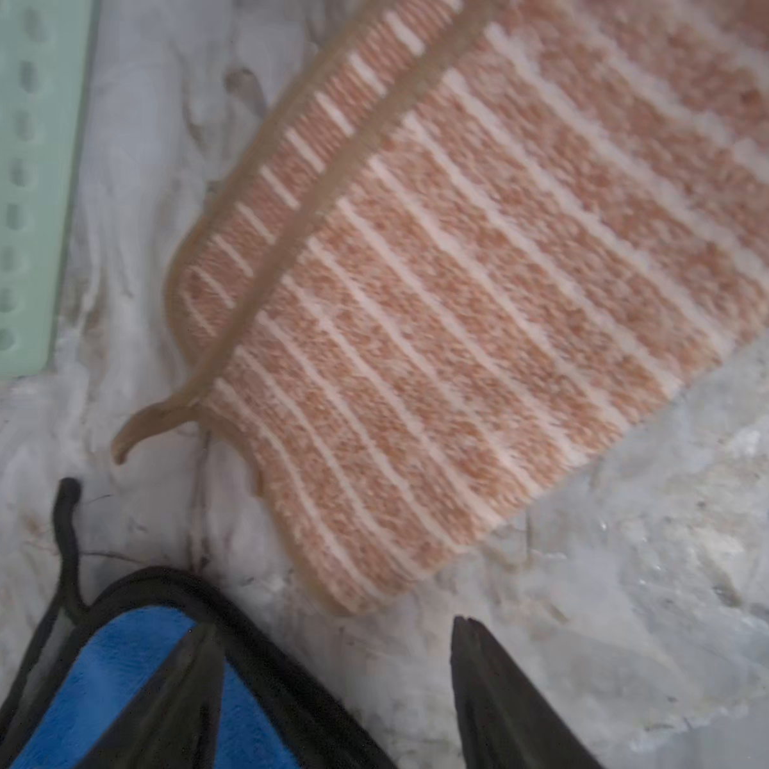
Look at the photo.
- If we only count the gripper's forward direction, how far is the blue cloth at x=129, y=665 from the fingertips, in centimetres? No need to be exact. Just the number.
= 4
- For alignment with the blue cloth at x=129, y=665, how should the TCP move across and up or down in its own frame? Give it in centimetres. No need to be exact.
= 8 to the left, then 7 down
